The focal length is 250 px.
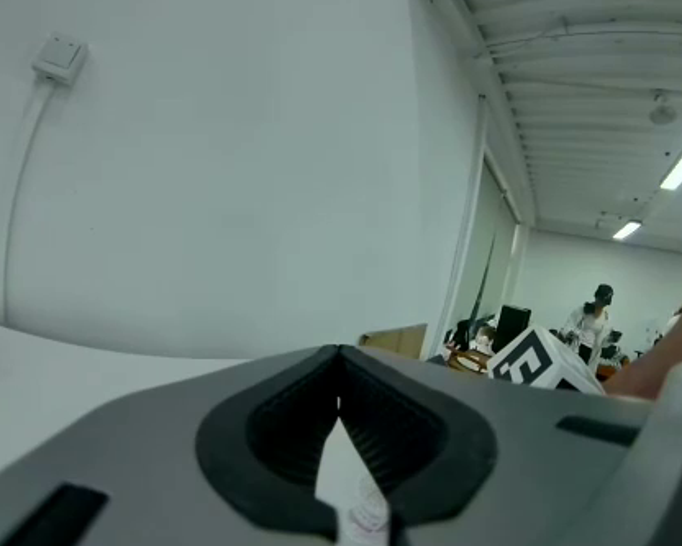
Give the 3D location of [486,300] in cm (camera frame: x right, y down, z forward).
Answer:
(203.3, 44.8, 325.2)

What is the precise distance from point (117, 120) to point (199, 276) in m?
0.364

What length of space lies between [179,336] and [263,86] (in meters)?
0.626

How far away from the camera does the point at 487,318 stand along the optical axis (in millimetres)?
3571

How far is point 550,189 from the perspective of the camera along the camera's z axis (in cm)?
279.4

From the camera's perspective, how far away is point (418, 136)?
95.9 centimetres

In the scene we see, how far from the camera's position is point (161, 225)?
0.431 metres

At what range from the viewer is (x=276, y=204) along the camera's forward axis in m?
0.597

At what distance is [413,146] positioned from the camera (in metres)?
0.948

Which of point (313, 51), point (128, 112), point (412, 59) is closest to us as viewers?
point (128, 112)

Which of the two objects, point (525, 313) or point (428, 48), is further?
point (525, 313)

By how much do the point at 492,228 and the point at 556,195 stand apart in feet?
4.833

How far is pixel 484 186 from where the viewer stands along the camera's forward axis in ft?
7.429

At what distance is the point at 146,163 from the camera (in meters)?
0.374

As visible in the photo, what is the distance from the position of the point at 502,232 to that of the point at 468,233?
86.60 inches

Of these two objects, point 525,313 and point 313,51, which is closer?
point 313,51

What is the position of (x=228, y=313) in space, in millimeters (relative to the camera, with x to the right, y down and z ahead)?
(-276, 107, 589)

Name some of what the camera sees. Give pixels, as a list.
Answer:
- socket [59,58]
